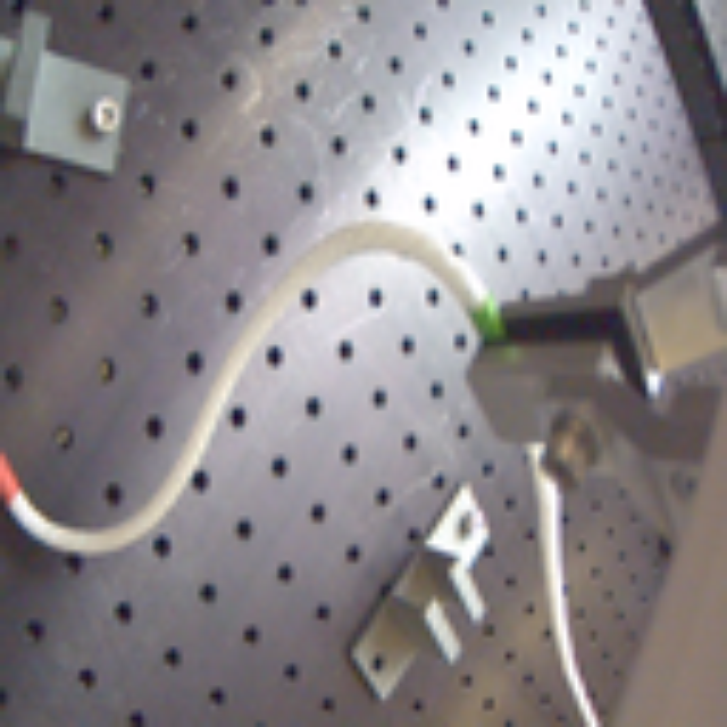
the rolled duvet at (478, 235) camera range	No rolled duvet in this image
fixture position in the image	(428, 610)
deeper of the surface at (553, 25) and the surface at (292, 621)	The surface at (553, 25)
